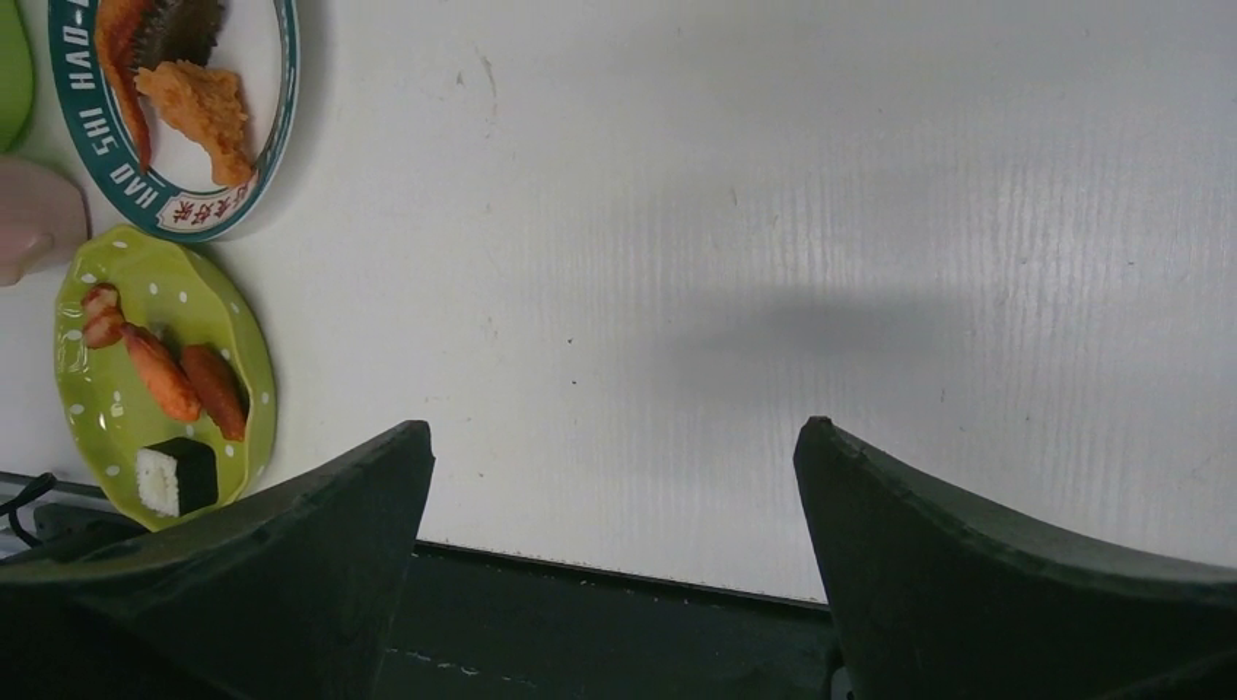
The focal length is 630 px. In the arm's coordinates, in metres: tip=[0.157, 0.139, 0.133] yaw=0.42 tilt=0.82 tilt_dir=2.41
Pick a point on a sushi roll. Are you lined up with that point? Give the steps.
Sushi roll: pixel (178, 480)
Going straight down, the gripper lands at: (737, 358)
Gap right in the image ≈ -0.327 m
Gap up in the image ≈ -0.087 m
Image right, in the arm's axes = (cos(yaw), sin(yaw)) = (cos(0.42), sin(0.42)) = (0.913, 0.408)
Image up, in the arm's axes = (-sin(yaw), cos(yaw)) = (-0.408, 0.913)
Move = gap right × image right + gap up × image up = -0.327 × (0.913, 0.408) + (-0.087) × (-0.408, 0.913) = (-0.263, -0.213) m
Target = tip + move = (0.157, 0.139) + (-0.263, -0.213) = (-0.106, -0.074) m
Length of the move = √((-0.263)² + (-0.213)²) = 0.338 m
Lined up (within 0.02 m)? 0.338 ≥ 0.02, so no
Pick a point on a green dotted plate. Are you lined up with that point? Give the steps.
Green dotted plate: pixel (183, 299)
Going straight down, the gripper lands at: (737, 358)
Gap right in the image ≈ -0.340 m
Gap up in the image ≈ 0.019 m
Image right, in the arm's axes = (cos(yaw), sin(yaw)) = (cos(0.42), sin(0.42)) = (0.913, 0.408)
Image up, in the arm's axes = (-sin(yaw), cos(yaw)) = (-0.408, 0.913)
Move = gap right × image right + gap up × image up = -0.340 × (0.913, 0.408) + 0.019 × (-0.408, 0.913) = (-0.318, -0.121) m
Target = tip + move = (0.157, 0.139) + (-0.318, -0.121) = (-0.161, 0.018) m
Length of the move = √((-0.318)² + (-0.121)²) = 0.340 m
Lined up (within 0.02 m)? 0.340 ≥ 0.02, so no
